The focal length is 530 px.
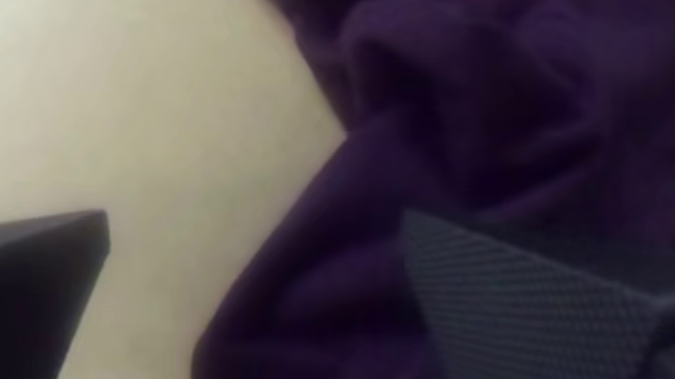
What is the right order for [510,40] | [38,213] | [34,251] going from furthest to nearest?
[510,40] > [38,213] > [34,251]

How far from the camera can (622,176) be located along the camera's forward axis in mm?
204

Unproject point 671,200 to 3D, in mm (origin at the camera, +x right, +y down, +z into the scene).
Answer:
(161, 13, 216)

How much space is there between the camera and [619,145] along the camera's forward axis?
202 mm

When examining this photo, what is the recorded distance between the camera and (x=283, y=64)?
0.18m

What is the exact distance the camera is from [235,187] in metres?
0.17

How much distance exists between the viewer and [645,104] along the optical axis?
8.25 inches

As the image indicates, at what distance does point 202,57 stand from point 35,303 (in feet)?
0.38

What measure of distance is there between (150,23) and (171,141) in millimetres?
43

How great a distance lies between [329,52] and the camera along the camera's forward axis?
0.18m

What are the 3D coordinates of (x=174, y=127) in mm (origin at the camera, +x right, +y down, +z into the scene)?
(-55, -20, 171)

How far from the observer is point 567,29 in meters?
0.20

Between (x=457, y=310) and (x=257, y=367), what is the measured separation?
0.271 feet

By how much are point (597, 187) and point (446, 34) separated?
92mm

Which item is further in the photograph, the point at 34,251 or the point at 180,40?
the point at 180,40

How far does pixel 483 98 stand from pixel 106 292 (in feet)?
0.47

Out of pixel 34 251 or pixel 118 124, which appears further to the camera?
pixel 118 124

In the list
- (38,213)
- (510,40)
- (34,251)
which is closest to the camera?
(34,251)

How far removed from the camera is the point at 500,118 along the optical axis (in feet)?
0.59

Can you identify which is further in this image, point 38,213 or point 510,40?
point 510,40

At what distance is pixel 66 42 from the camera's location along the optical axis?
161 mm

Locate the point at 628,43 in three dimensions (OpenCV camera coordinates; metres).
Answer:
(0.136, -0.059, 0.208)

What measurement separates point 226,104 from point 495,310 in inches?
4.83
